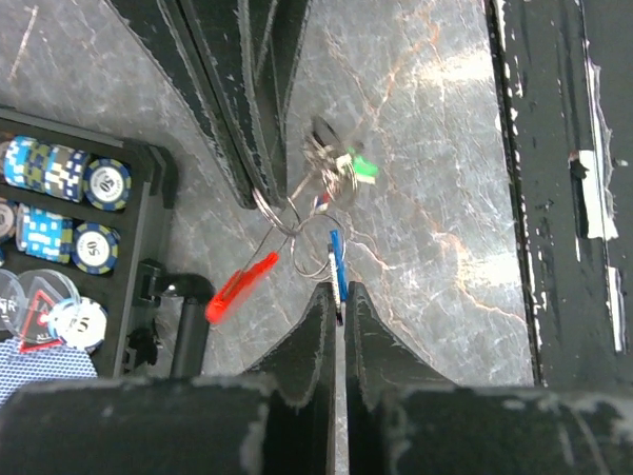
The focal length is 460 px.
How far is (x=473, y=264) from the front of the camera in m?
0.369

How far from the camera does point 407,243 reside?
1.236 feet

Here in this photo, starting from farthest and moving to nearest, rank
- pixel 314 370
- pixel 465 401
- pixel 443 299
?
pixel 443 299 → pixel 314 370 → pixel 465 401

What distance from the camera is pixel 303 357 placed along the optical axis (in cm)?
8.6

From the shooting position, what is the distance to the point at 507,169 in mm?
354

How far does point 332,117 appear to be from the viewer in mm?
372

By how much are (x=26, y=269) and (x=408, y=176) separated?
31.4 cm

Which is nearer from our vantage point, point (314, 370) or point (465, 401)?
point (465, 401)

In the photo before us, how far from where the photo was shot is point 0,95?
0.422 metres

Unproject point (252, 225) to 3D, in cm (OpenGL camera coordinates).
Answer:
(-5.5, 1.0, -39.8)

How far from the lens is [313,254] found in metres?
0.392

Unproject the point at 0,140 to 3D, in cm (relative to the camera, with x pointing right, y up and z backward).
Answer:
(-24.0, 7.4, -36.1)

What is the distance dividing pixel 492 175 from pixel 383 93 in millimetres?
109

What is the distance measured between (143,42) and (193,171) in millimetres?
297

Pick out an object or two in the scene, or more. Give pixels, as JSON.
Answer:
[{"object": "blue key", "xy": [336, 263]}]

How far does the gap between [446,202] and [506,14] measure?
151 mm

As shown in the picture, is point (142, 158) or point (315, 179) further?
point (315, 179)

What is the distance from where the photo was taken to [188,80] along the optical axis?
0.381 ft
